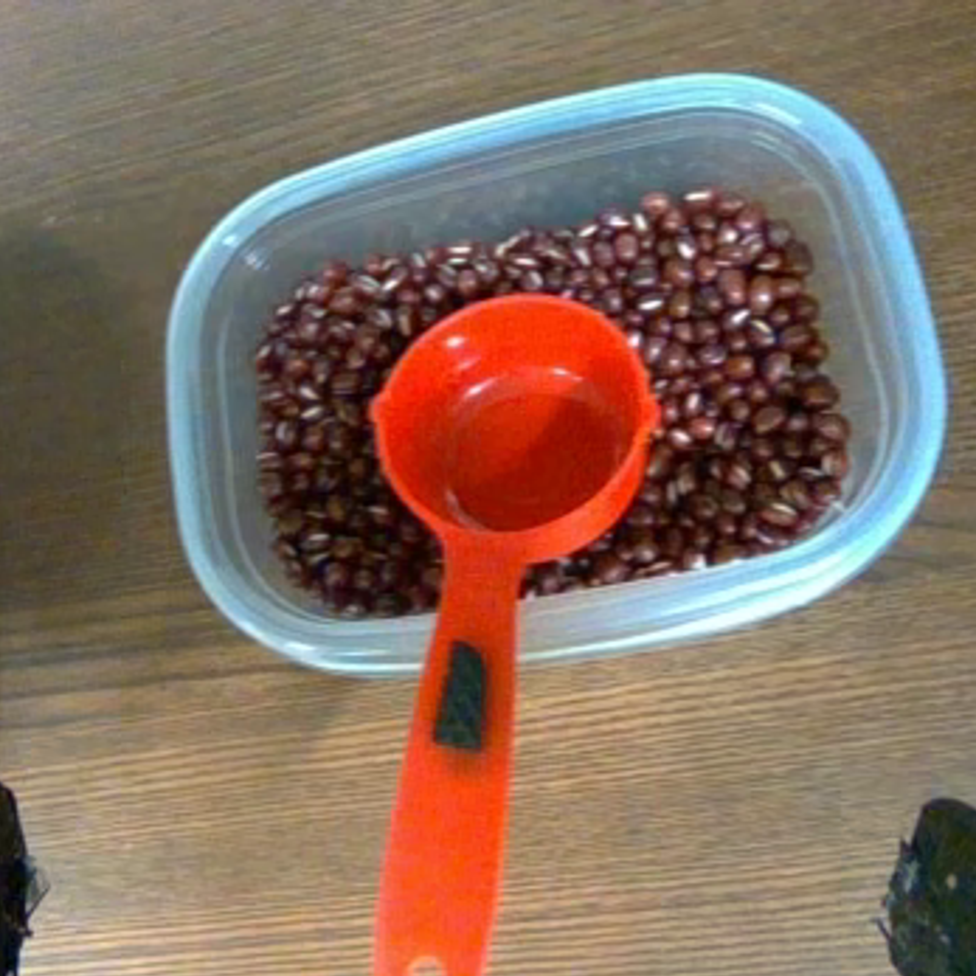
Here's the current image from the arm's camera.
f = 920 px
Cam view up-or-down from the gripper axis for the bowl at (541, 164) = up
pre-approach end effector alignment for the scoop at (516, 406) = right by 0.9 centimetres, then up by 0.4 centimetres
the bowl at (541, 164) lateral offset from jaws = right by 1.5 centimetres
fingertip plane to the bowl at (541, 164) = 15.1 centimetres
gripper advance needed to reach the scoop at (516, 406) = 13.0 centimetres
